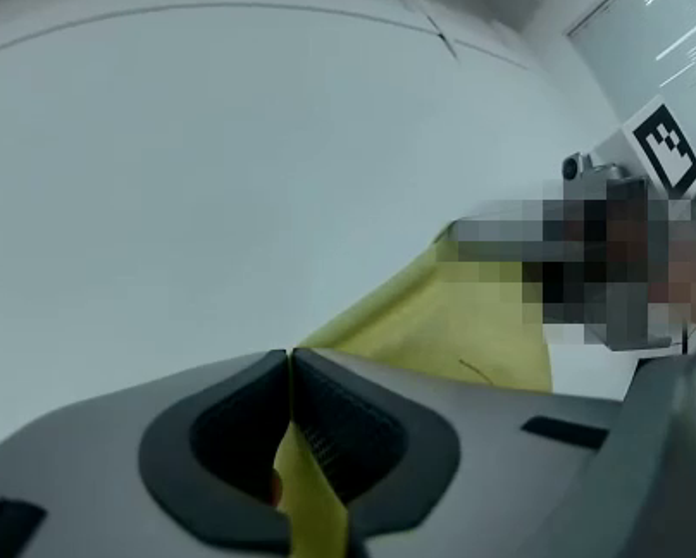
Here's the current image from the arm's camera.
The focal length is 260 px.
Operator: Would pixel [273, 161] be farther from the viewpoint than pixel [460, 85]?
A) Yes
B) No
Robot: B
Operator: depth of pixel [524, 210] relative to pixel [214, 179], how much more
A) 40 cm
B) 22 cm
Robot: A
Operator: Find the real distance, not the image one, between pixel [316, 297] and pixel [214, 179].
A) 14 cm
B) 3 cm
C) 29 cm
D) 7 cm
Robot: C
